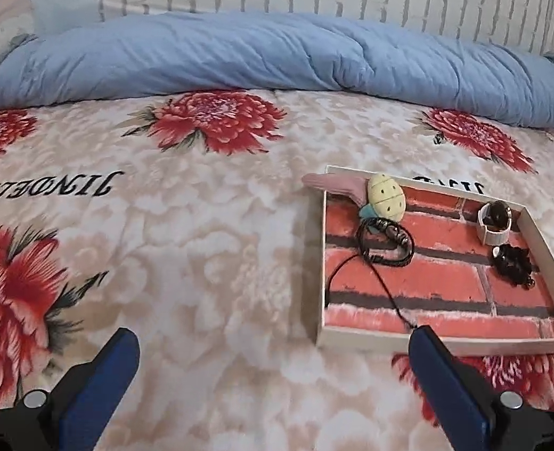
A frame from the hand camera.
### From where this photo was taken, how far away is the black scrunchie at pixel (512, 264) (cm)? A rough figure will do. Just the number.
34

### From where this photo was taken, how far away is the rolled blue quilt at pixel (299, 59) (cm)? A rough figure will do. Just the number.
65

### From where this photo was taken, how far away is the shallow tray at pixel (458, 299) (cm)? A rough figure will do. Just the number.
31

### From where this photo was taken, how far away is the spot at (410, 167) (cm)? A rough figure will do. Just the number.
49

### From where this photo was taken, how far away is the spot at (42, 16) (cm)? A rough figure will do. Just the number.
75

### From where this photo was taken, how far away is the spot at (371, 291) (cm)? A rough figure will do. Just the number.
32

